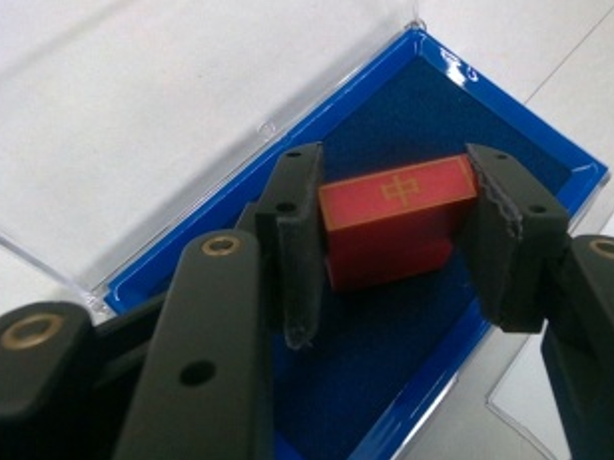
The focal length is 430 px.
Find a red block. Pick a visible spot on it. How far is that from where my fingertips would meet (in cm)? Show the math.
Where the fingertips would meet: pixel (382, 204), depth ~ 10.8 cm
Red block: pixel (393, 210), depth ~ 9.3 cm
Ahead = object depth - fingertip depth = 9.3 - 10.8 = -1.5 cm
Right of the fingertips ~ 0.2 cm
Down from the fingertips ~ 0.2 cm
Straight-line distance = sqrt(ahead**2 + right**2 + down**2) = sqrt((-1.5)**2 + 0.2**2 + 0.2**2) = 1.5 cm
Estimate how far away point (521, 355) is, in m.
0.13
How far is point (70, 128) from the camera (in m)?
0.15
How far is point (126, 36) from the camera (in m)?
0.16
